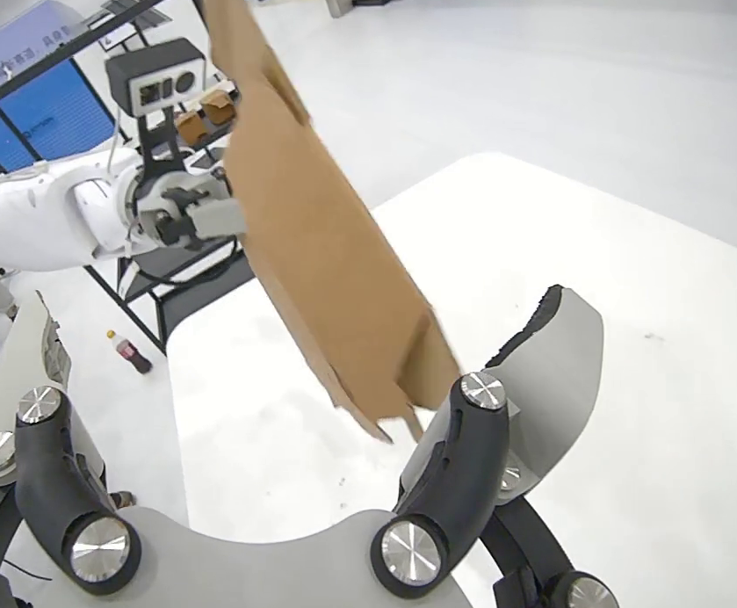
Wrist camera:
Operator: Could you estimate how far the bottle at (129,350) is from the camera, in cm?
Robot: 162.3 centimetres
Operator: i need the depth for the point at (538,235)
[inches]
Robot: 21.3 inches
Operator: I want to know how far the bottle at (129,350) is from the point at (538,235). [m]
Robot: 1.651 metres
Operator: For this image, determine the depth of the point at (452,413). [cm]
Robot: 8.4 centimetres
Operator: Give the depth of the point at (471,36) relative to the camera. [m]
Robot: 2.868 metres
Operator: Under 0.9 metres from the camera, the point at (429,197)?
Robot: Yep
